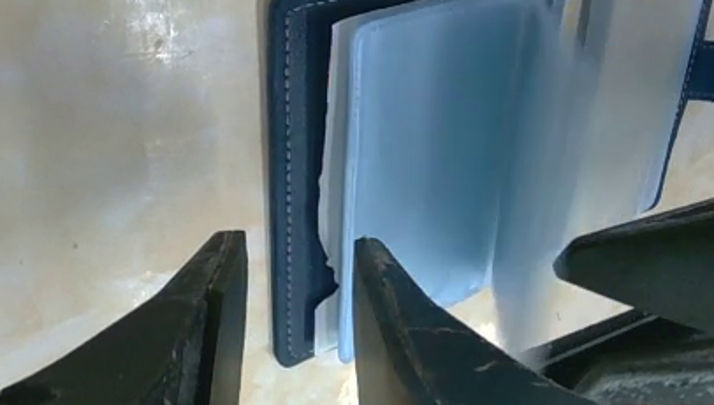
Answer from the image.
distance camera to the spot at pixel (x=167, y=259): 171mm
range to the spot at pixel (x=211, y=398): 97mm
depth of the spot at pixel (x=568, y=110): 221mm
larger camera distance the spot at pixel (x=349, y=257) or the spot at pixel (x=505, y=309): the spot at pixel (x=505, y=309)
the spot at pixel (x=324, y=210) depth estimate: 188mm
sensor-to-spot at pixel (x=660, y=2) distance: 222mm
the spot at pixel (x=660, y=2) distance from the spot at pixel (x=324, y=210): 117mm
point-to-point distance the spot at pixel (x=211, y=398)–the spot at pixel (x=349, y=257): 103mm
